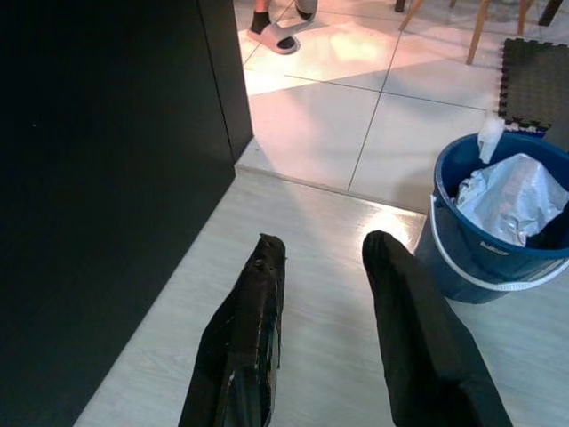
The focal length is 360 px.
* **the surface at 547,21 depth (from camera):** 59.4 in.
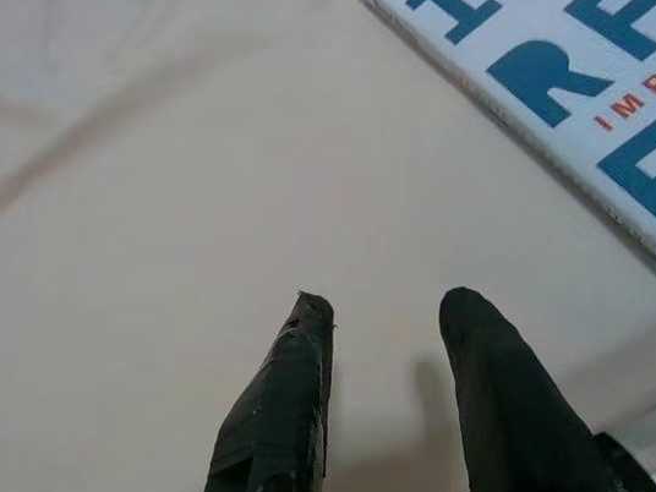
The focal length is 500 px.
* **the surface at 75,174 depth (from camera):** 10.3 in.
